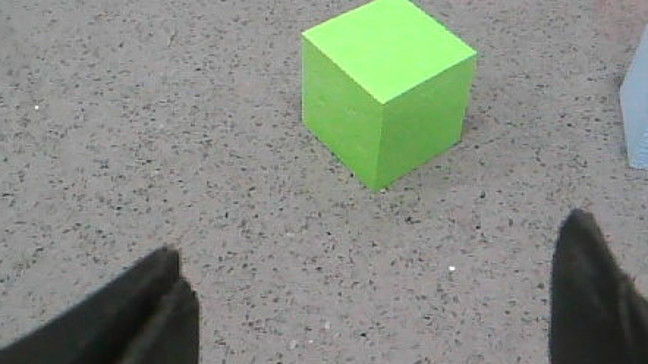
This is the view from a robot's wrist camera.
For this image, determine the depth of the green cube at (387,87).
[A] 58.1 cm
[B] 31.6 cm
[B]
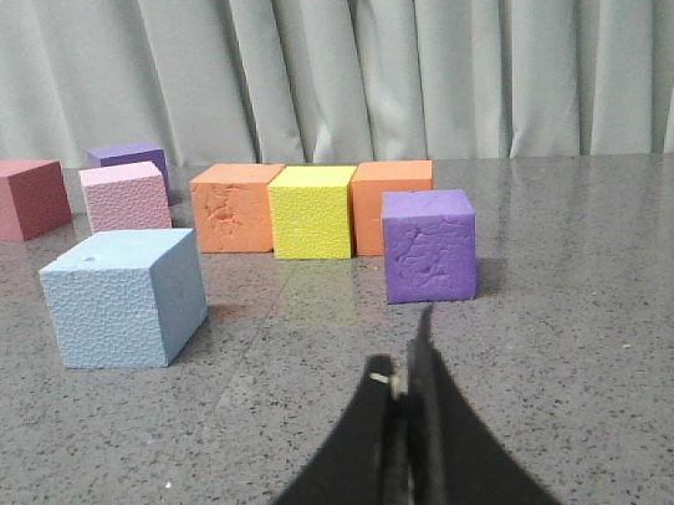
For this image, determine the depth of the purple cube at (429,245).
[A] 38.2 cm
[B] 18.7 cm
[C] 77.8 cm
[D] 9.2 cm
[A]
